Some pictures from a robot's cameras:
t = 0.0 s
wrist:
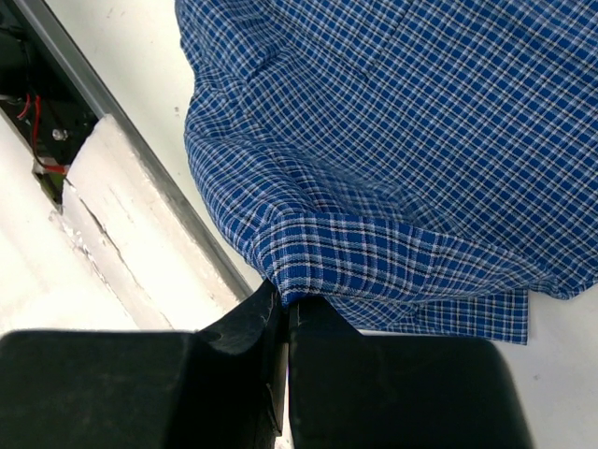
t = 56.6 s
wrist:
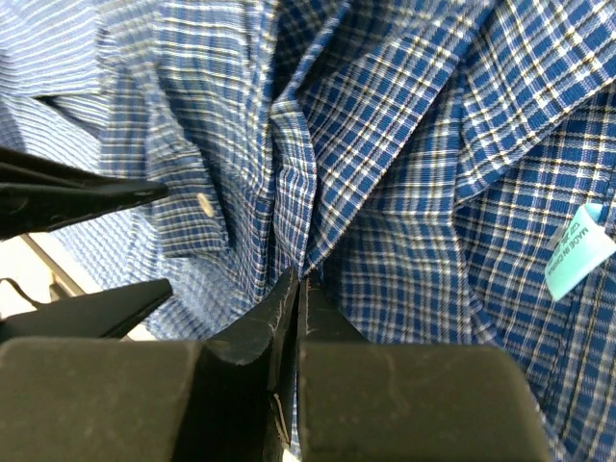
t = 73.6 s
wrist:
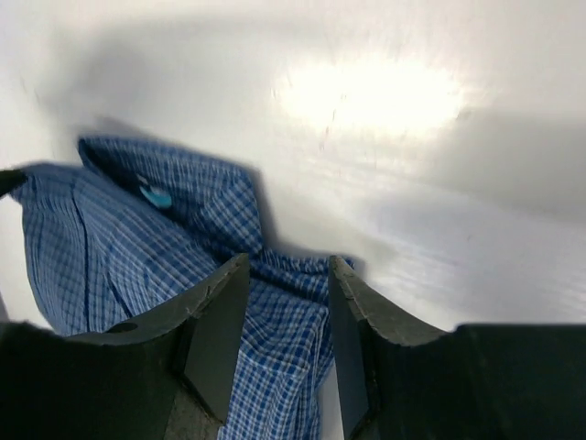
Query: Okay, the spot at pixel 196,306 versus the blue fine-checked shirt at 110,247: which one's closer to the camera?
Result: the spot at pixel 196,306
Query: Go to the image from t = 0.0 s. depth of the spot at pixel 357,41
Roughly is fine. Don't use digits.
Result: twenty-two centimetres
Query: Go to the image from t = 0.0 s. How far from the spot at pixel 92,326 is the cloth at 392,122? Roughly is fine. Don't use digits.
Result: forty centimetres
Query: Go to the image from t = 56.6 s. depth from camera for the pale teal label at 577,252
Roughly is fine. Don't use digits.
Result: ten centimetres
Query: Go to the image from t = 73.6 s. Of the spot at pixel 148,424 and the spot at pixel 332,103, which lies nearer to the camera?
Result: the spot at pixel 148,424
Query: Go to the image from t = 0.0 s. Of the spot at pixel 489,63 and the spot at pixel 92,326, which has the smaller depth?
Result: the spot at pixel 489,63
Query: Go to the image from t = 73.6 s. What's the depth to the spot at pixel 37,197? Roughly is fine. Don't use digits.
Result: twenty-nine centimetres
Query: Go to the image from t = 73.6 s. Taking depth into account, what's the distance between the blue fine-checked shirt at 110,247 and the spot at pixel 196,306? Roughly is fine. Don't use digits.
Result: eighteen centimetres
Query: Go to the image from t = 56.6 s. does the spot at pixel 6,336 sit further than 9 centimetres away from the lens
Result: yes
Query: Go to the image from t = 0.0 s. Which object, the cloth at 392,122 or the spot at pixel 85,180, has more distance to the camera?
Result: the spot at pixel 85,180
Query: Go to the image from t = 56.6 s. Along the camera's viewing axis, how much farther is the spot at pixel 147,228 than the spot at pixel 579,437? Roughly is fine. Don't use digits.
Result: seventeen centimetres
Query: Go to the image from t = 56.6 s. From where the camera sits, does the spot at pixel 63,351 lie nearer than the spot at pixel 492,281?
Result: yes
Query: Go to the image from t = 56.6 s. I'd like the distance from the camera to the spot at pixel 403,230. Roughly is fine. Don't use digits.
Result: thirteen centimetres
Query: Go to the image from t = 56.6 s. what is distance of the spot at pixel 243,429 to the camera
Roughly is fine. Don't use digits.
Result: six centimetres
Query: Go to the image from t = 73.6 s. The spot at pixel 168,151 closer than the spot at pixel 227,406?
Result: no
